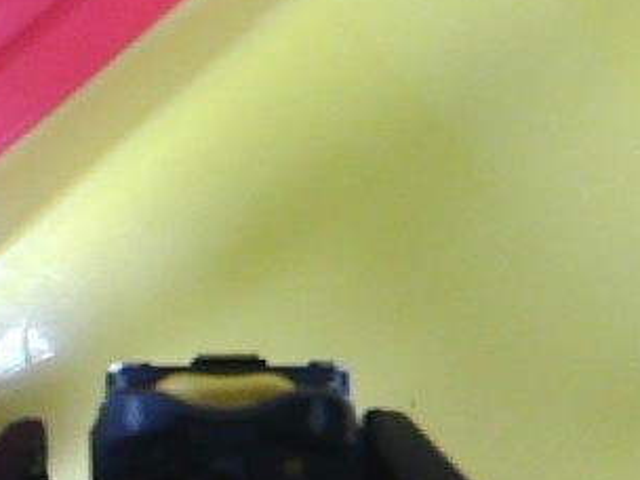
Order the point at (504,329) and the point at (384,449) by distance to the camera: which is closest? The nearer to the camera, of the point at (504,329) and the point at (384,449), is the point at (384,449).
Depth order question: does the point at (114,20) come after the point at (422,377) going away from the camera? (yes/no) No.
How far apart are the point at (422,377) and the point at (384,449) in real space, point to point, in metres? Measured point to point, the point at (422,377) and the point at (384,449) are 0.144 metres apart.
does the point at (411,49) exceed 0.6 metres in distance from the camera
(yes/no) No.
